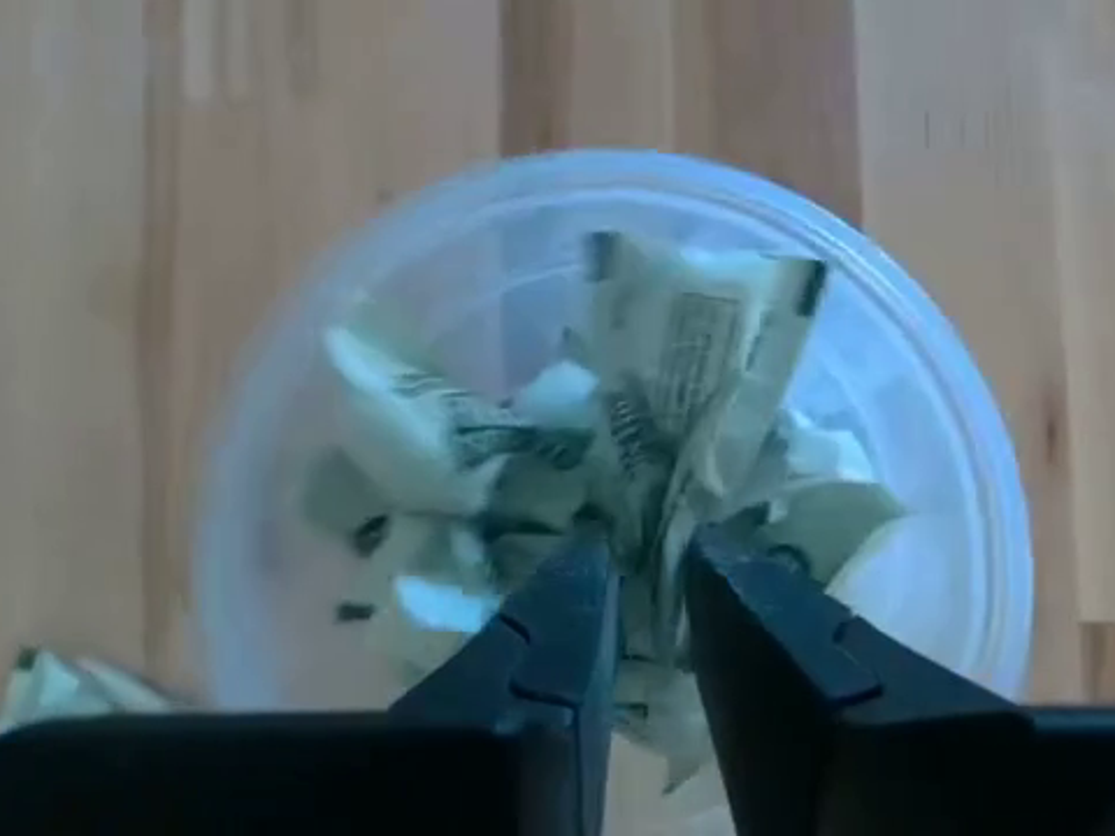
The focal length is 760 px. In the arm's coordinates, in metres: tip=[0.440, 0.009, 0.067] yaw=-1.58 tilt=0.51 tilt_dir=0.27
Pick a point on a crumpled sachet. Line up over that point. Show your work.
Crumpled sachet: at (695, 349)
Going straight down, the gripper lands at: (656, 548)
Error right in the picture ≈ 0.006 m
Error up in the picture ≈ 0.027 m
Picture right, in the arm's axes = (cos(yaw), sin(yaw)) = (cos(-1.58), sin(-1.58)) = (-0.009, -1.000)
Picture up, in the arm's axes = (-sin(yaw), cos(yaw)) = (1.000, -0.009)
Move = error right · picture right + error up · picture up = 0.006 · (-0.009, -1.000) + 0.027 · (1.000, -0.009) = (0.027, -0.006) m
Target = tip + move = (0.440, 0.009) + (0.027, -0.006) = (0.467, 0.003) m
Length of the move = √(0.027² + (-0.006)²) = 0.028 m
Already lined up (within 0.02 m)? 0.028 ≥ 0.02, so no
